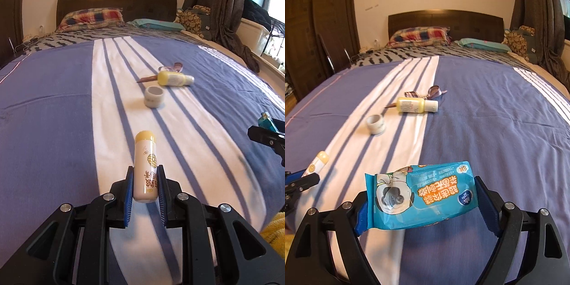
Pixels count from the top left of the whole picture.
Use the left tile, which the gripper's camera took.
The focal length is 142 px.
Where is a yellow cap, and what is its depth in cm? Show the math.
Position in the image: (145, 136)
Opposite edges: (135, 136), (155, 136)
Size in the image = 155 - 135 = 20 px
Physical size ~ 1.9 cm
Depth = focal length * physical size / size in the image = 142 * 1.9 / 20 = 13.5 cm
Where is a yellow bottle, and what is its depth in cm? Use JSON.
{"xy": [174, 78], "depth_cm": 26.9}
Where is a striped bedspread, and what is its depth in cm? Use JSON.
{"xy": [31, 124], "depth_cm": 17.7}
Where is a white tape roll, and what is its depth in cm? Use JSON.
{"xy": [154, 96], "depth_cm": 21.8}
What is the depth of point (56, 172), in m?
0.14
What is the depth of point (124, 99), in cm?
24.2
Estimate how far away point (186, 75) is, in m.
0.28
